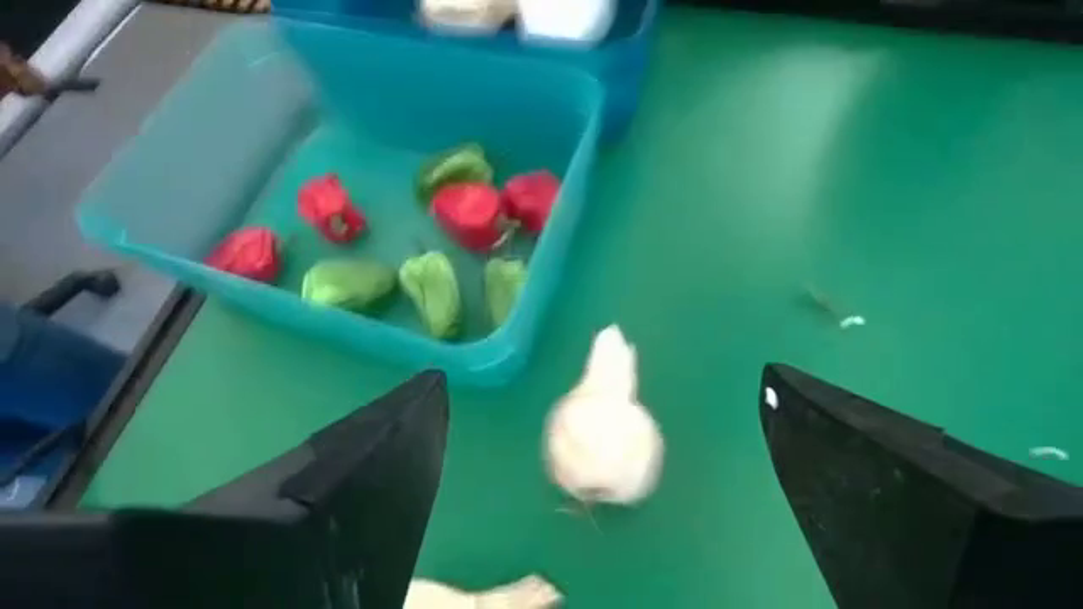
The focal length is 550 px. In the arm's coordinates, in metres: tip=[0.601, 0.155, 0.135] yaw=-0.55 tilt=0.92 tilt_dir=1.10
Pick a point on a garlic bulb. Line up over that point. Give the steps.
Garlic bulb: pixel (603, 437)
Going straight down, the gripper lands at: (600, 513)
Gap right in the picture ~ 0.002 m
Gap up in the picture ~ 0.024 m
Picture right, in the arm's axes = (cos(yaw), sin(yaw)) = (cos(-0.55), sin(-0.55)) = (0.853, -0.523)
Picture up, in the arm's axes = (-sin(yaw), cos(yaw)) = (0.523, 0.853)
Move = gap right * picture right + gap up * picture up = 0.002 * (0.853, -0.523) + 0.024 * (0.523, 0.853) = (0.014, 0.019) m
New position = tip + move = (0.601, 0.155) + (0.014, 0.019) = (0.615, 0.174) m
Length of the move = sqrt(0.014**2 + 0.019**2) = 0.024 m
Lined up already (within 0.02 m)? 0.024 >= 0.02, so no
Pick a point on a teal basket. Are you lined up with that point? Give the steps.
Teal basket: pixel (307, 100)
Going straight down, the gripper lands at: (600, 513)
Gap right in the picture ~ -0.144 m
Gap up in the picture ~ 0.201 m
Picture right, in the arm's axes = (cos(yaw), sin(yaw)) = (cos(-0.55), sin(-0.55)) = (0.853, -0.523)
Picture up, in the arm's axes = (-sin(yaw), cos(yaw)) = (0.523, 0.853)
Move = gap right * picture right + gap up * picture up = -0.144 * (0.853, -0.523) + 0.201 * (0.523, 0.853) = (-0.018, 0.247) m
New position = tip + move = (0.601, 0.155) + (-0.018, 0.247) = (0.583, 0.402) m
Length of the move = sqrt((-0.018)**2 + 0.247**2) = 0.248 m
Lined up (within 0.02 m)? 0.248 >= 0.02, so no
